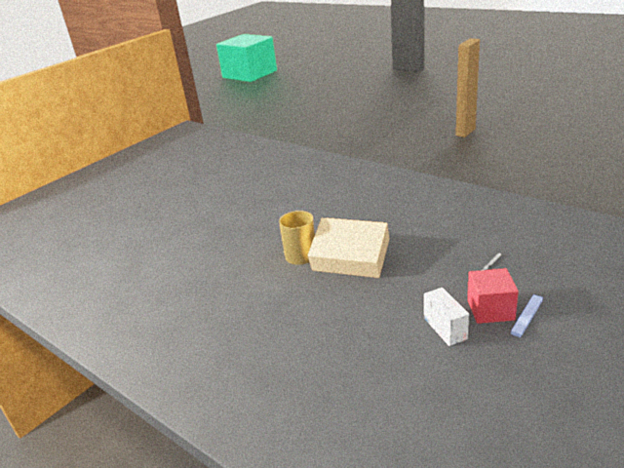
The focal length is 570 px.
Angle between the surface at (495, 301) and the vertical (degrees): 0
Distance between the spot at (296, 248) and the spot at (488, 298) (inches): 12.7
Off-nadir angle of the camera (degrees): 58
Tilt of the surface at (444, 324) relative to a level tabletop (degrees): 90
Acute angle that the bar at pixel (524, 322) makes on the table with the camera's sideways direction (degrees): 53
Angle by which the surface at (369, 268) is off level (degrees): 74
